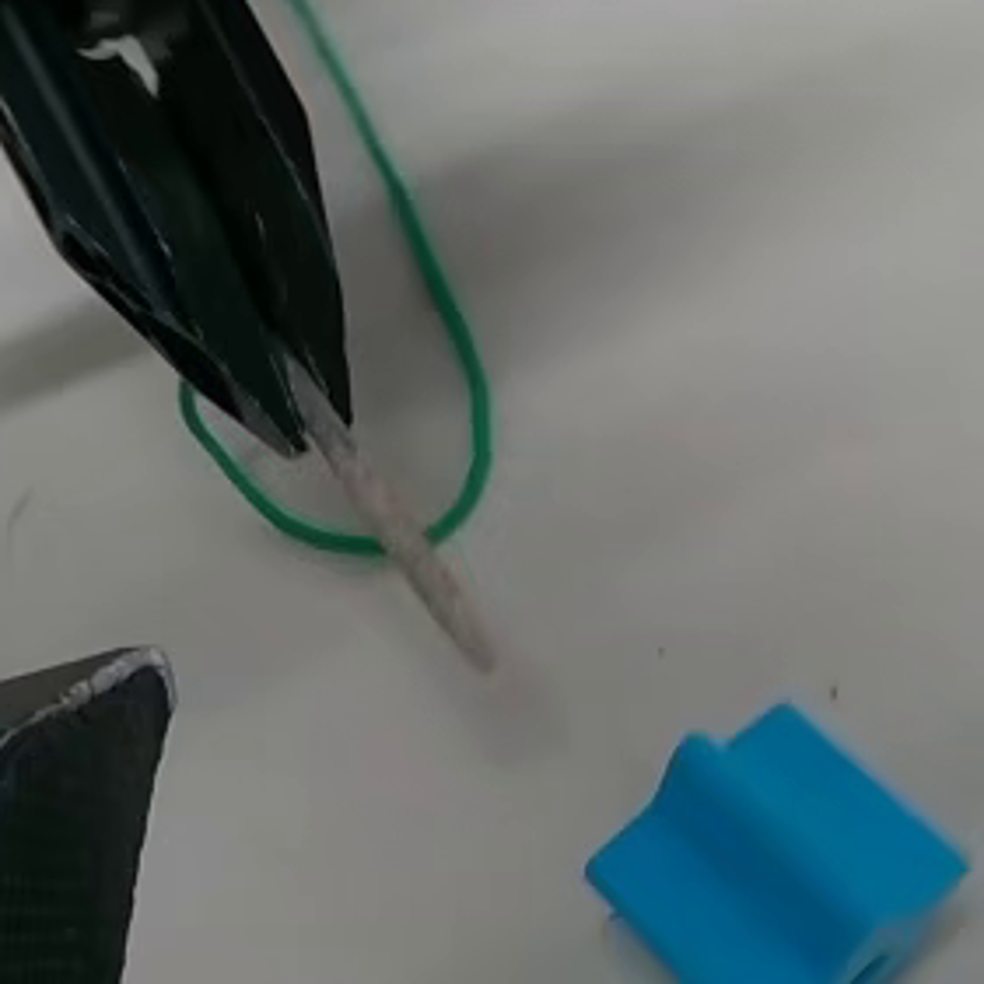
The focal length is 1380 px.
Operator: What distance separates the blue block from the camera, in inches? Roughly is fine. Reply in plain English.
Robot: Approximately 6 in.
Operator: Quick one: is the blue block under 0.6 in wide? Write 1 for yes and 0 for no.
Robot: 0
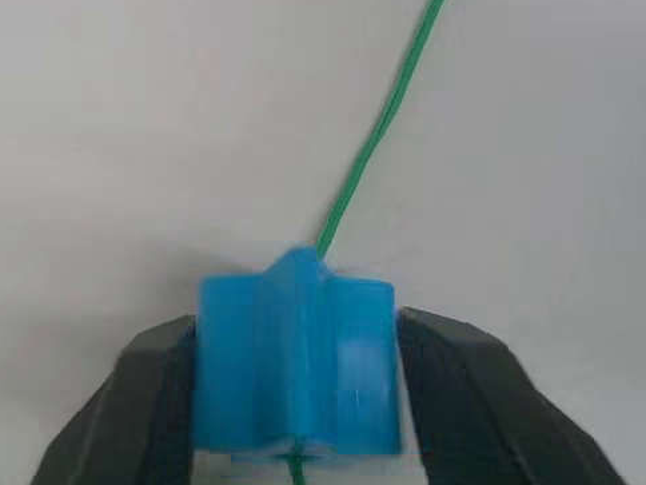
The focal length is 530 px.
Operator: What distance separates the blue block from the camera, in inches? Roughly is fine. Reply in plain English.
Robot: Approximately 3 in.
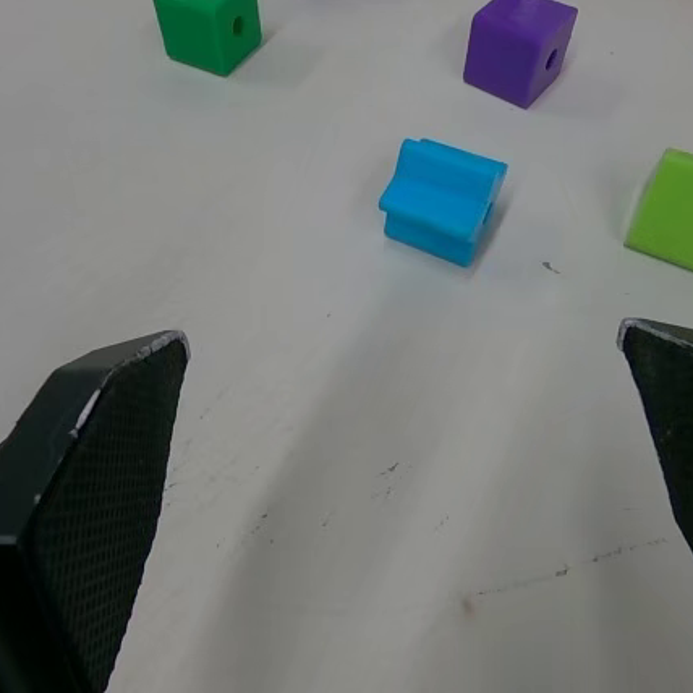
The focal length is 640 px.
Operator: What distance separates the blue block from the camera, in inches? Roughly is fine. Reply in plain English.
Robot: Approximately 7 in.
